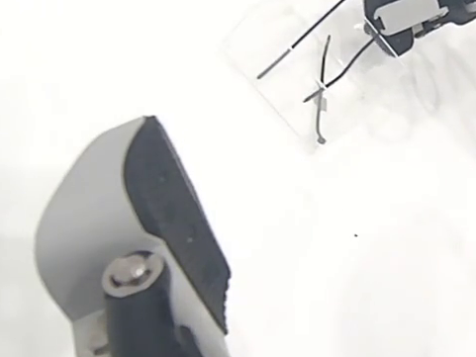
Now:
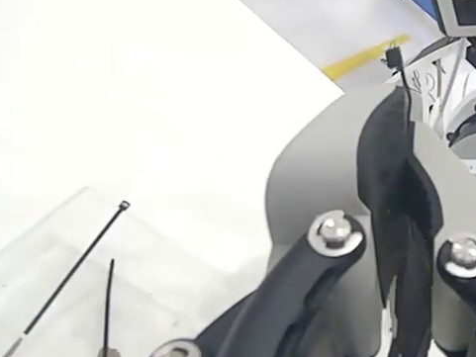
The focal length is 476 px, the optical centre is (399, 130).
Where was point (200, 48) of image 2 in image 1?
out of view
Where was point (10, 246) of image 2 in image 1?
[265, 3]
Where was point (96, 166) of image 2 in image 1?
out of view
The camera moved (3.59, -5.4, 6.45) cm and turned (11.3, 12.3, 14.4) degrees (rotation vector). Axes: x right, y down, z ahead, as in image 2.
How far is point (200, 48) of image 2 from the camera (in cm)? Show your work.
Same point in image 1: out of view, so can't triangulate
Estimated depth ≈ 55.2 cm
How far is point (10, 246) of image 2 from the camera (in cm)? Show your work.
Same point in image 1: (265, 3)
Lens distortion: too large to triangulate
Estimated depth ≈ 24.6 cm
